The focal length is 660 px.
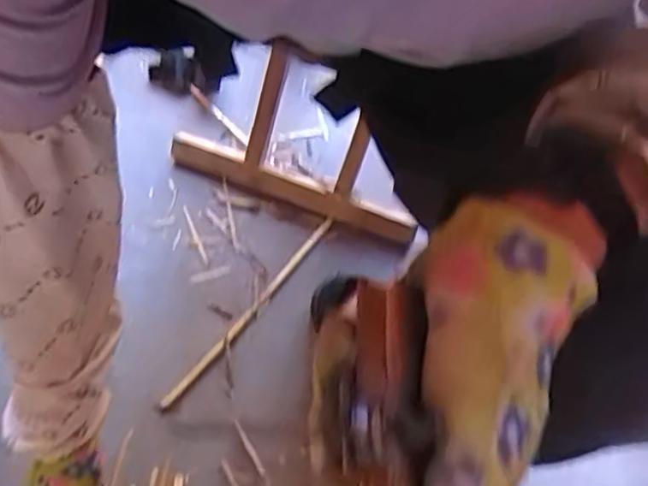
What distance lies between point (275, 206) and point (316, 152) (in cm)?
9.2

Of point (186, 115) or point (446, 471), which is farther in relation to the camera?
point (186, 115)

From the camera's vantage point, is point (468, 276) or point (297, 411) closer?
point (468, 276)

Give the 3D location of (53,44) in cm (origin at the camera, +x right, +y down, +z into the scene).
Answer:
(-12.7, -9.3, 31.1)

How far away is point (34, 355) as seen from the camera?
1.436ft

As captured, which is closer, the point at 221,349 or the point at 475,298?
the point at 475,298

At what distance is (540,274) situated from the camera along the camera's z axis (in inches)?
8.63

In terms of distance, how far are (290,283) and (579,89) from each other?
0.51m

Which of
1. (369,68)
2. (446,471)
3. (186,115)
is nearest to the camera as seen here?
(446,471)

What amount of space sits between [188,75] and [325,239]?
273mm

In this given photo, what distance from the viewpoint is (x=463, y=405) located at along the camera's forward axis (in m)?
0.21

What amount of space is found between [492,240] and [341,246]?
0.54 meters

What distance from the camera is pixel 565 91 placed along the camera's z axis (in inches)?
11.30

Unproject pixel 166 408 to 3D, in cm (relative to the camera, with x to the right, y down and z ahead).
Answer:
(-16.4, 17.3, 69.0)

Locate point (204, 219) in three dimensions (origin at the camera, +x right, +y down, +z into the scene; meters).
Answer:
(-0.143, -0.028, 0.787)

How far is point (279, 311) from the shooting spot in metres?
0.75

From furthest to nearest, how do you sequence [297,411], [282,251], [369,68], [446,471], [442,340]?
[282,251]
[297,411]
[369,68]
[442,340]
[446,471]

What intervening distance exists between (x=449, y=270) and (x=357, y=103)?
0.882 ft

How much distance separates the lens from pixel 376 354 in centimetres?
23.2

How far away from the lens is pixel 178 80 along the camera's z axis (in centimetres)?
85.2

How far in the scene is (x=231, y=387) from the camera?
0.71 meters

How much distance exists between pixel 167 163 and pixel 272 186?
13.0cm

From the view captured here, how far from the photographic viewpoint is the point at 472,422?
20.6cm
